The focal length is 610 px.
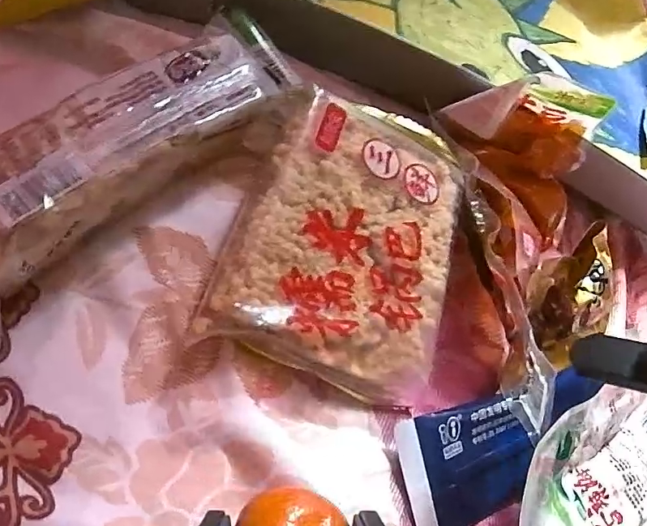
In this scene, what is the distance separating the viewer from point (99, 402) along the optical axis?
0.16 metres

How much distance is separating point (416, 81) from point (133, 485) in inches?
8.10

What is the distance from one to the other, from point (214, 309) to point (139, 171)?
0.05 metres

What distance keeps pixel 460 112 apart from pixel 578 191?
0.09 m

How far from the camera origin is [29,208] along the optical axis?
151mm

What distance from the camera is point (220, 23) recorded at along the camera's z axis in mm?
225

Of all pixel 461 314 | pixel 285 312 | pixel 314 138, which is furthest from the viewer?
pixel 461 314

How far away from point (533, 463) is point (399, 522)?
48 mm

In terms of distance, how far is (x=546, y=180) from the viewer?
253 millimetres

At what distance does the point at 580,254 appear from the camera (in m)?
0.23

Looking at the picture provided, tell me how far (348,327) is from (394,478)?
0.05 metres

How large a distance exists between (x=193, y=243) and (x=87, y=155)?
0.05 m

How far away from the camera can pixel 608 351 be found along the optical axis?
0.18 metres

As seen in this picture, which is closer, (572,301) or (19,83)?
(19,83)

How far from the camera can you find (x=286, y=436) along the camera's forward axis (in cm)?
17.8

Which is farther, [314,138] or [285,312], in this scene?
[314,138]

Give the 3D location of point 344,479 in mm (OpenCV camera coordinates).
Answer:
(7, 67, 179)

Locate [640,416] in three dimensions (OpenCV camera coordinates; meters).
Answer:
(0.154, 0.067, 0.255)

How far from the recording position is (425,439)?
0.623 ft

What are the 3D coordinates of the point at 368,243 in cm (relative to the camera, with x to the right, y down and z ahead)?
(1.5, -0.7, 19.9)

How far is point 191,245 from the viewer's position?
19.8cm

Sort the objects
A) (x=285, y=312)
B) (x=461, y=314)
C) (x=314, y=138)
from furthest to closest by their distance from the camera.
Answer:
(x=461, y=314) → (x=314, y=138) → (x=285, y=312)

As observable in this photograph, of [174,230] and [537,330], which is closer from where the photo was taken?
[174,230]
